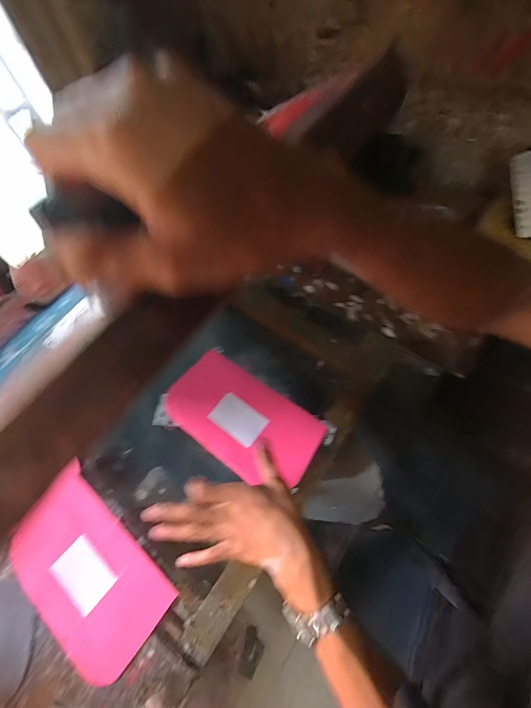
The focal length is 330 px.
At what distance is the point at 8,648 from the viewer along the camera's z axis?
0.394 m

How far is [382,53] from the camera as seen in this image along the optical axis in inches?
24.35

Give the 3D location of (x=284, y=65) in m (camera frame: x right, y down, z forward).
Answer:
(0.042, -0.638, 0.743)

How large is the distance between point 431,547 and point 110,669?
1.396 feet

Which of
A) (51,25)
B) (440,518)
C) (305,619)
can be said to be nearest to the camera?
(305,619)

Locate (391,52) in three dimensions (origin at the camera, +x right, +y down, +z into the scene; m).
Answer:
(0.225, -0.540, 0.600)

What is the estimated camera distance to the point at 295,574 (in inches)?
12.75

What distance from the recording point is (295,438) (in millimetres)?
481

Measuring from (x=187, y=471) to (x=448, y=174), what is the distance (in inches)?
37.58

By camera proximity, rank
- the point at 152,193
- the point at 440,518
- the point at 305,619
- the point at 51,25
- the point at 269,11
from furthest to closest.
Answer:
the point at 269,11, the point at 51,25, the point at 440,518, the point at 305,619, the point at 152,193

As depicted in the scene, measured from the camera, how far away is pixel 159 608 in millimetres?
406

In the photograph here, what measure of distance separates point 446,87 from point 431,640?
80.2cm

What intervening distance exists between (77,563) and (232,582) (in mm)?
203

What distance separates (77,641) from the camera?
1.291ft

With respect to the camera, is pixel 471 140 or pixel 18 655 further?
pixel 471 140

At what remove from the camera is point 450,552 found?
44.7 cm

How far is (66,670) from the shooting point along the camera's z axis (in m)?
0.380

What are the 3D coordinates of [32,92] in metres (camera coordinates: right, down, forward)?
(-0.378, -0.422, 0.540)

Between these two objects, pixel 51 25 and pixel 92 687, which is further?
pixel 51 25

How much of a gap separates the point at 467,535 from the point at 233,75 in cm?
106.8

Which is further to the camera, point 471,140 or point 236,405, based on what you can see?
point 471,140

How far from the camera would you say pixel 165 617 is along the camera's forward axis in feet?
1.339

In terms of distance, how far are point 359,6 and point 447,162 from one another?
30.9 centimetres
